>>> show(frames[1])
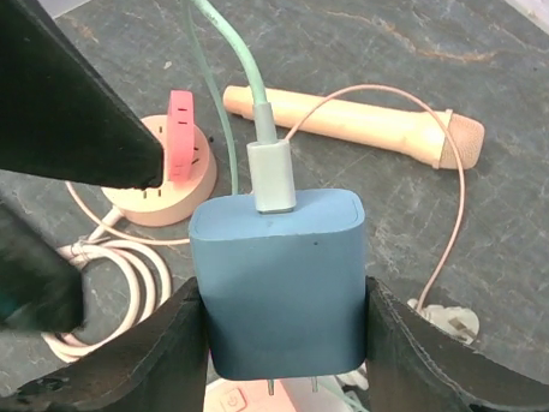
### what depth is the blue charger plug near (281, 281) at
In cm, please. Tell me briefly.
The depth is 12.2 cm.

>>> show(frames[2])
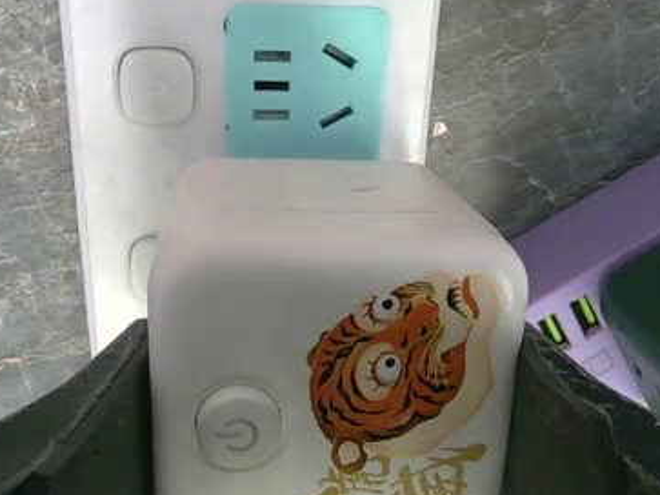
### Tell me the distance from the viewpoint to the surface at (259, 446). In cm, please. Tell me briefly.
It's roughly 11.7 cm from the lens.

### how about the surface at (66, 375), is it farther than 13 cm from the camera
yes

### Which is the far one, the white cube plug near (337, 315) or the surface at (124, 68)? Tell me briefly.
The surface at (124, 68) is more distant.

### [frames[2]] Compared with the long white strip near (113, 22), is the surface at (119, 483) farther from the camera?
no

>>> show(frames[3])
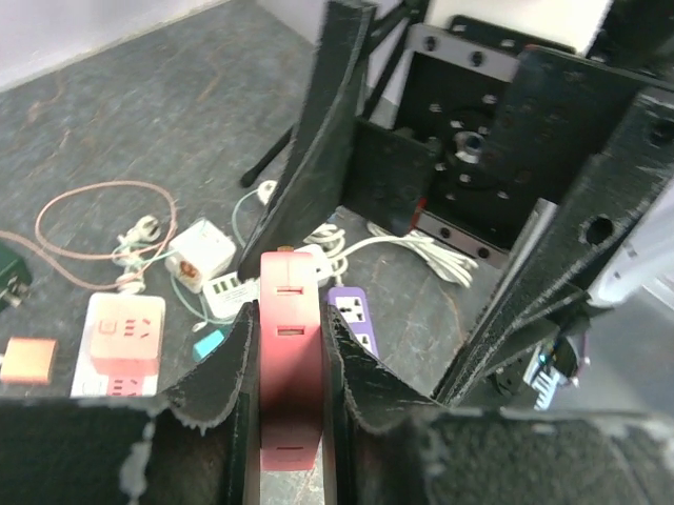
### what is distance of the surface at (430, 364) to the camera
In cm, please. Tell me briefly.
It's roughly 59.9 cm from the lens.

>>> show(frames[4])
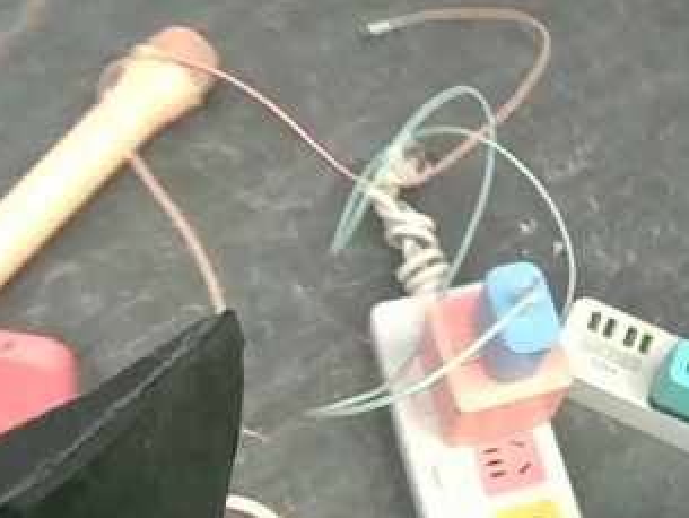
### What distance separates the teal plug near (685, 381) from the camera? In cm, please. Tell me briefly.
That's 47.8 cm.

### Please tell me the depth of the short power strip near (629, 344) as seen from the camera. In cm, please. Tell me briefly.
About 53.4 cm from the camera.

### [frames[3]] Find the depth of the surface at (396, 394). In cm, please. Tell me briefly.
The depth is 7.7 cm.

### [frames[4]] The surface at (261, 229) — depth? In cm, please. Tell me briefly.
The camera is 60.4 cm from the surface at (261, 229).

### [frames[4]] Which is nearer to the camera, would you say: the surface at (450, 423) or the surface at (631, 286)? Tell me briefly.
Closer: the surface at (450, 423)

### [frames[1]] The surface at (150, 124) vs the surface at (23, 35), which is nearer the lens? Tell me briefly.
The surface at (23, 35) is nearer the lens.

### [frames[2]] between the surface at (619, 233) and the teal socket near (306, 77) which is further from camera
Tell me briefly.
The surface at (619, 233), by depth.

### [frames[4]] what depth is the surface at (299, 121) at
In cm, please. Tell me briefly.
The camera is 64.2 cm from the surface at (299, 121).

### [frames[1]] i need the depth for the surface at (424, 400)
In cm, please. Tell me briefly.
Roughly 7.4 cm.

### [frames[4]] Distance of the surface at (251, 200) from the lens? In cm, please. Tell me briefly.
It's roughly 61.3 cm from the lens.

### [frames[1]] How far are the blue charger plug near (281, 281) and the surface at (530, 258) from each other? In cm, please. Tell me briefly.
Best guess: 34.7 cm.

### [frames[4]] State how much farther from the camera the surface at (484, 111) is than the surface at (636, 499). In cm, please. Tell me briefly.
Close to 12.1 cm.

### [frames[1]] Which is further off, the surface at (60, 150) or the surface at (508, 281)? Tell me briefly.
The farther one is the surface at (508, 281).

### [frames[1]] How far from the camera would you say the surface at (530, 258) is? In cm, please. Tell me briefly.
40.3 cm.

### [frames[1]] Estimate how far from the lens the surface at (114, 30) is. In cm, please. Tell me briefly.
Its depth is about 58.8 cm.

